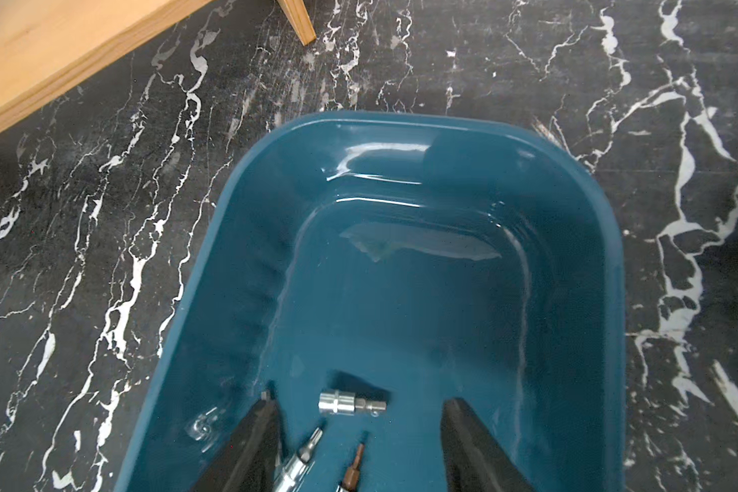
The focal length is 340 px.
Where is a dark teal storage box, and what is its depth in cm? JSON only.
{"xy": [215, 283], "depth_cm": 16.2}
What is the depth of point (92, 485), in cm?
20.0
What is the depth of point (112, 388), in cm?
21.8
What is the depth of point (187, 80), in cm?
29.8
